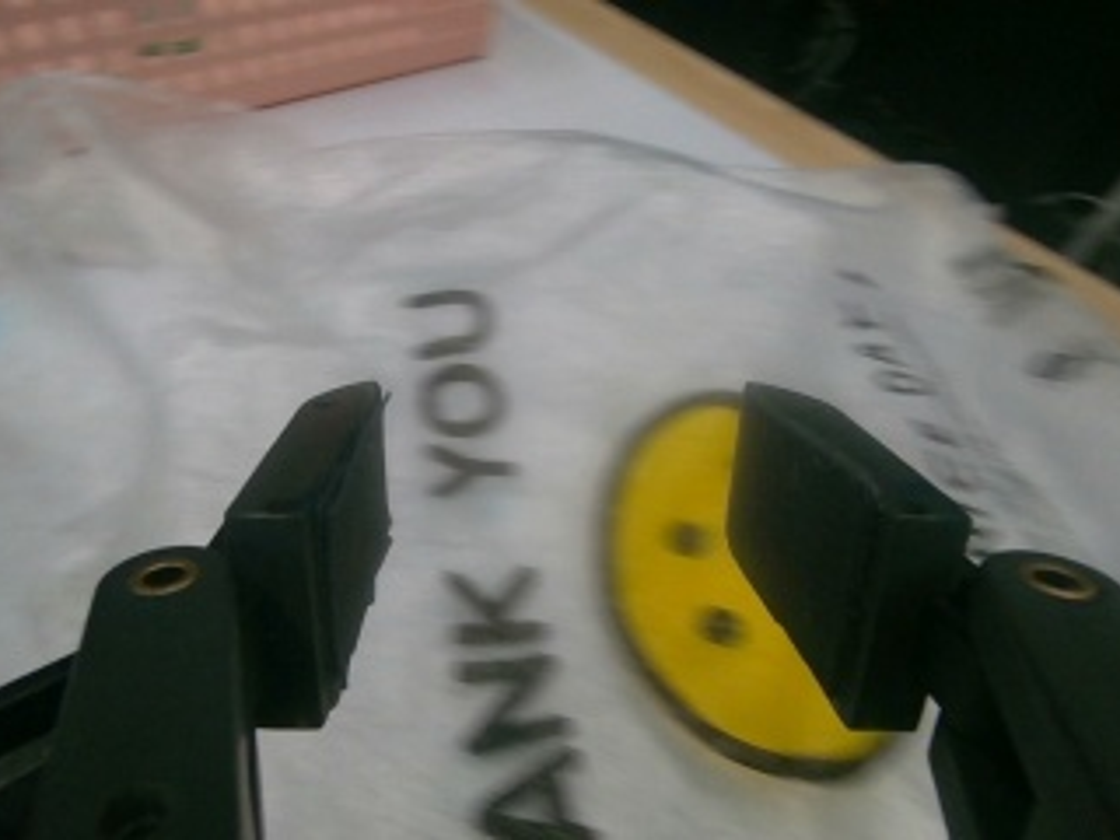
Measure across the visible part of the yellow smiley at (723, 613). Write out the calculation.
True size ≈ 10.3 cm
Edges: (645, 439), (792, 764)
Apparent size = sqrt((792 - 645)^2 + (764 - 439)^2) = 357 px
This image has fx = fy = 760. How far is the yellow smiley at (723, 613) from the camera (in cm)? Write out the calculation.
Depth = focal length * true size / apparent size = 760 * 10.3 / 357 = 21.9 cm
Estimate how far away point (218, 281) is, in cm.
29.5
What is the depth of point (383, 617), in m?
0.213
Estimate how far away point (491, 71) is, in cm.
43.5
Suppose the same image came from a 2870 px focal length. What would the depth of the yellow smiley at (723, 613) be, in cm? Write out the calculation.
Depth = focal length * true size / apparent size = 2870 * 10.3 / 357 = 82.8 cm
